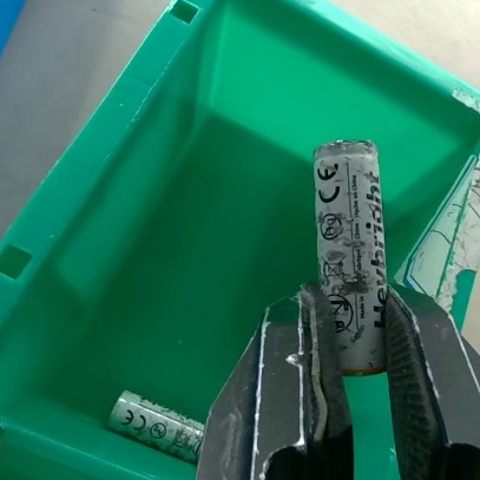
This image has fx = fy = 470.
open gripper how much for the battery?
Around 0.014 meters.
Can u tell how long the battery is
Around 0.051 meters.
